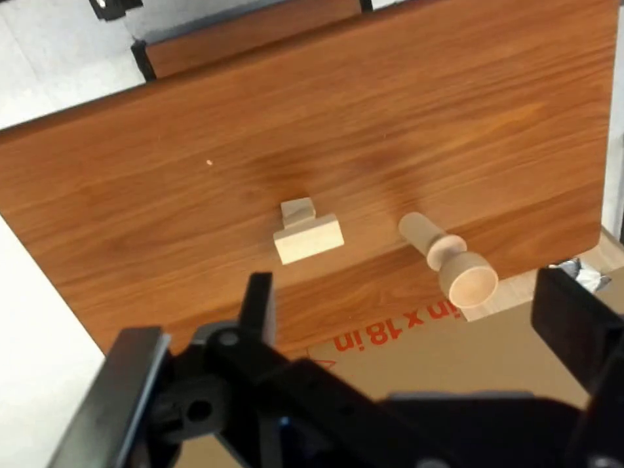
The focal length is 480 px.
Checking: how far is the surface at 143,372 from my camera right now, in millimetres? 100 mm
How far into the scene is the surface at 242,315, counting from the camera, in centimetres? 12.8 cm
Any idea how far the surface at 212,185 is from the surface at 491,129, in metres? 0.281 m
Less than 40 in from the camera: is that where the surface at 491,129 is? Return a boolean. true
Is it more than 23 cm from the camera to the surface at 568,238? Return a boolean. true
